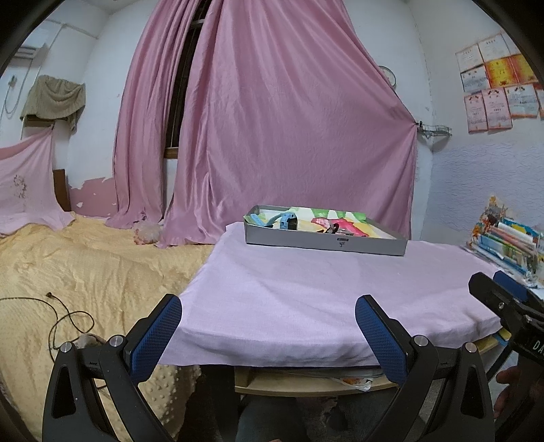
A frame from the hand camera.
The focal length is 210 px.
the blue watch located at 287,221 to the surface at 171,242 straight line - 78.6 cm
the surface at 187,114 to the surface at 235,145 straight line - 37.6 cm
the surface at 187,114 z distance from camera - 103.7 cm
